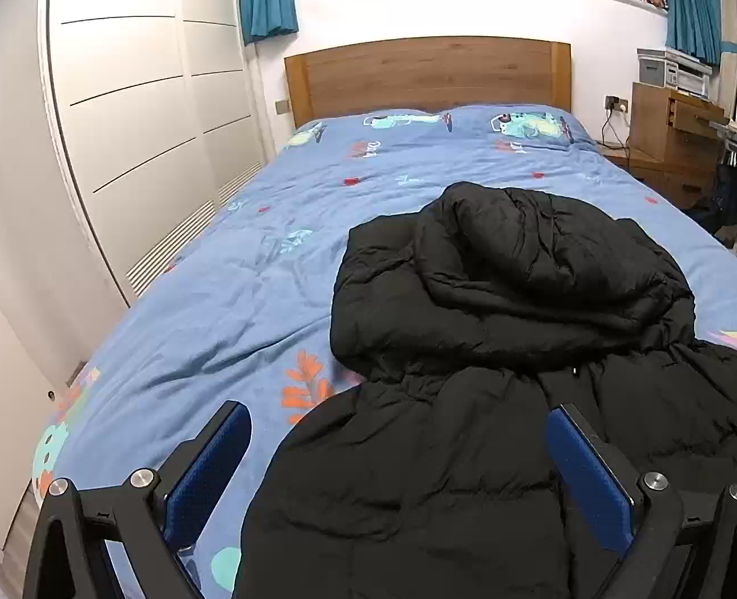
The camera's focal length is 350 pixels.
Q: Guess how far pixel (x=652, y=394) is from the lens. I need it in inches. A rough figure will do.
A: Approximately 9 inches
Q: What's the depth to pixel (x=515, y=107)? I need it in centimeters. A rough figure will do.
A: Approximately 136 centimeters
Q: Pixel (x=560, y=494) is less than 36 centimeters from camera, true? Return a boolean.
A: True
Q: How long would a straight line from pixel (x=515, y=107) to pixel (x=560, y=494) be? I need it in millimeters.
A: Approximately 1652 millimeters
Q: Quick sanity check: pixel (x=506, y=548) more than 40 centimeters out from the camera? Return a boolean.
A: False
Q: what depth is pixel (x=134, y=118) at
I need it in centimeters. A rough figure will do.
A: Approximately 92 centimeters
